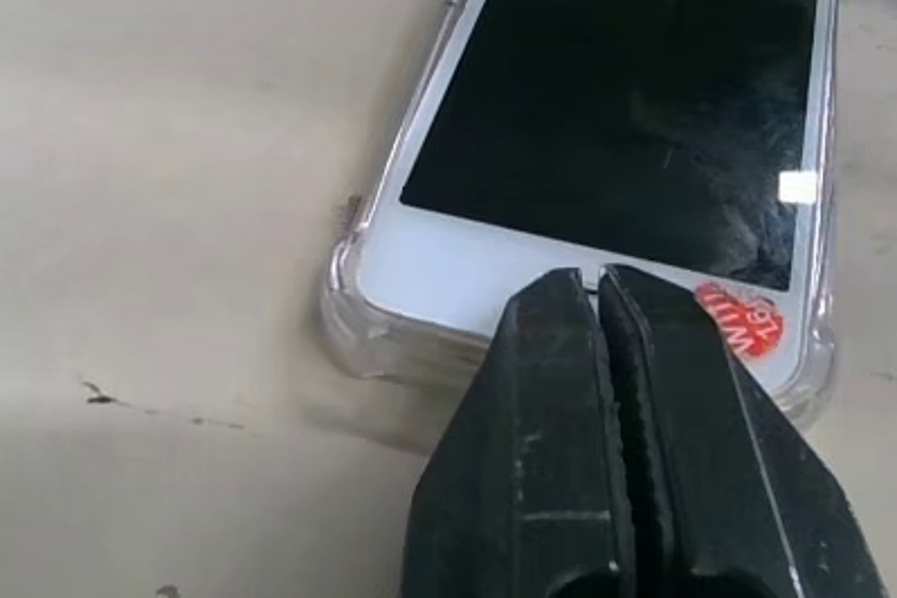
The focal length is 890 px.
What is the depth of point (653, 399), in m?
0.070
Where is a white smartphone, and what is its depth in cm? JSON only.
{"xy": [623, 106], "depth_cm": 12.8}
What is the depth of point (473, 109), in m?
0.126
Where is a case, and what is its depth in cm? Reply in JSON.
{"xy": [378, 342], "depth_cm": 10.8}
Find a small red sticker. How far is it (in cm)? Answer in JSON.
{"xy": [751, 324], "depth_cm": 10.7}
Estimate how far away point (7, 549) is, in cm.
9.2
